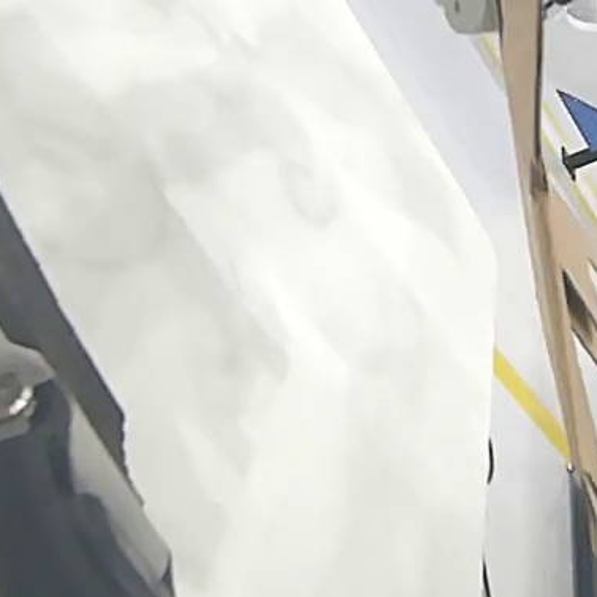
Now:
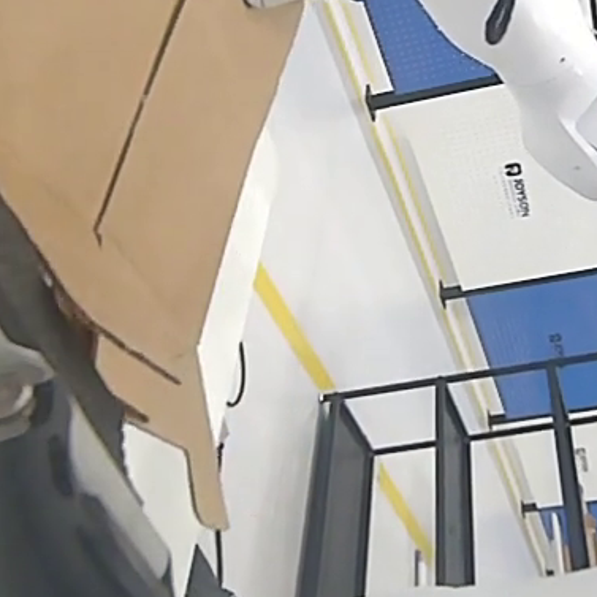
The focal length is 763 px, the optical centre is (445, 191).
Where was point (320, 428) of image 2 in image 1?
[573, 497]
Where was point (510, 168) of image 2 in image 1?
out of view
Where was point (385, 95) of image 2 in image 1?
[581, 154]
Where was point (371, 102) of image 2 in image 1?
[568, 162]
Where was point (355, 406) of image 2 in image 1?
out of view
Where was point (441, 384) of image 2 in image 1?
out of view
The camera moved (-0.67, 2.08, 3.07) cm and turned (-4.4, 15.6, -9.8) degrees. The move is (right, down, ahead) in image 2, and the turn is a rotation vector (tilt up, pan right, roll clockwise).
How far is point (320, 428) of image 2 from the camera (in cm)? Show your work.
Match in image 1: (573, 497)
Lens distortion: small
Corrected for the turn = (573, 497) rotated by (4.4, -15.6, 9.8) degrees = (316, 430)
Shift in x = 316 − 320 = -4 px, too small to triangulate
Depth by eye ≈ 235.8 cm
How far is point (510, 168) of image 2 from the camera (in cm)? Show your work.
Match in image 1: out of view, so can't triangulate
Depth by eye ≈ 394.3 cm
